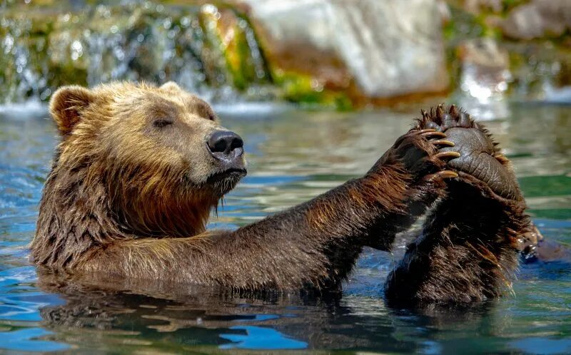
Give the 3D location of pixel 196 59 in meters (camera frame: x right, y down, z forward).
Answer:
(-2.13, -2.83, 20.92)

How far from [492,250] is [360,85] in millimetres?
17295

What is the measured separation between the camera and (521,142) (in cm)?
1384

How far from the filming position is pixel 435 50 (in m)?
23.7

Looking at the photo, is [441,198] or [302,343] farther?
[441,198]

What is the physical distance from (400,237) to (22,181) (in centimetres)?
497

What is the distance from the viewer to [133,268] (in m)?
5.72

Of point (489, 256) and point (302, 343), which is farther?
point (489, 256)

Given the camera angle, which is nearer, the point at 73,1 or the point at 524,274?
the point at 524,274

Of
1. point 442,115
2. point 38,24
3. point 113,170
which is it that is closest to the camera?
point 442,115

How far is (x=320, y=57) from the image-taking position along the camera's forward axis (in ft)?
73.2

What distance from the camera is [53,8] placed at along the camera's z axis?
22141 millimetres

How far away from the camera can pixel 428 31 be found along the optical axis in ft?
78.3

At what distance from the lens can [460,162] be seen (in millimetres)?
5062

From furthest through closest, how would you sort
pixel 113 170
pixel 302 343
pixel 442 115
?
pixel 113 170 > pixel 442 115 > pixel 302 343

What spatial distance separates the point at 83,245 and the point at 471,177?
269 cm

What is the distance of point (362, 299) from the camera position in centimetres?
543

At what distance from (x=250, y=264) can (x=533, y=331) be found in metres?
1.74

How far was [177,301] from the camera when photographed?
17.0 feet

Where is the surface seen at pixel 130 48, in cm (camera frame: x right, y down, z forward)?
(-363, -301, 2045)

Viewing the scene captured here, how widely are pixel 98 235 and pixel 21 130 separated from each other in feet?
30.7

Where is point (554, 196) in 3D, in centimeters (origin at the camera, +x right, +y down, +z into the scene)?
(289, 20, 938)

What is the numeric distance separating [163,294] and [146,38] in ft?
52.2
